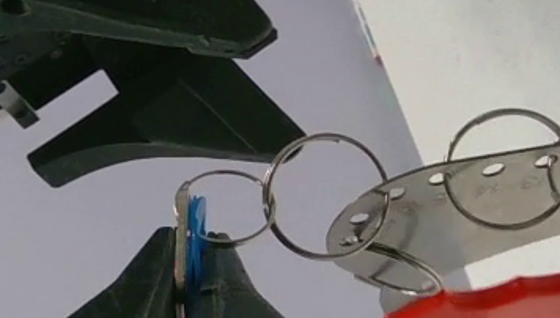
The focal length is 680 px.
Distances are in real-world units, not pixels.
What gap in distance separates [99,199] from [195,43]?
56.4cm

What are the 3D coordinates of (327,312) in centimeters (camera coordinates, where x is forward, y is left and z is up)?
(68.7, -4.6, -15.4)

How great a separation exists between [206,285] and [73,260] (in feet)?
2.072

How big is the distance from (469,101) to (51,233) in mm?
444

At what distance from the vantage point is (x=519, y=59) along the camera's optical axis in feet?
1.623

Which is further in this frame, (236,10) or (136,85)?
(136,85)

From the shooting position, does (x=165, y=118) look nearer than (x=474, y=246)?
No

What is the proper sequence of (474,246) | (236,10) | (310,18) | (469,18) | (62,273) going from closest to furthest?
(474,246), (236,10), (469,18), (62,273), (310,18)

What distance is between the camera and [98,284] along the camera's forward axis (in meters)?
0.689

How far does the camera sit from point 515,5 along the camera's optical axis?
19.17 inches

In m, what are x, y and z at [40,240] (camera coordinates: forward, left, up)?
(0.712, 0.259, -0.087)

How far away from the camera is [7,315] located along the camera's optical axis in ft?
2.195

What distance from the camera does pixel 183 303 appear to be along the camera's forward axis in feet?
0.394

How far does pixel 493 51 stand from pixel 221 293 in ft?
1.549

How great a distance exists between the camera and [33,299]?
679mm

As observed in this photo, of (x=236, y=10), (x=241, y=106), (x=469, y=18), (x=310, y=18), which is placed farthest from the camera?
(x=310, y=18)

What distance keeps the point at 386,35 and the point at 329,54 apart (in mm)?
99

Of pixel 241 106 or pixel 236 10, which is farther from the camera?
pixel 241 106

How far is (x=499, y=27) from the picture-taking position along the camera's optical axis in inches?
20.21

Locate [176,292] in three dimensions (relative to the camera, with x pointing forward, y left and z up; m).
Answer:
(0.114, 0.018, -0.023)

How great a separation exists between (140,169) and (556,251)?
444 mm

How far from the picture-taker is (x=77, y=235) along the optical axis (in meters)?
0.716

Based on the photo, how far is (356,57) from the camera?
862 mm
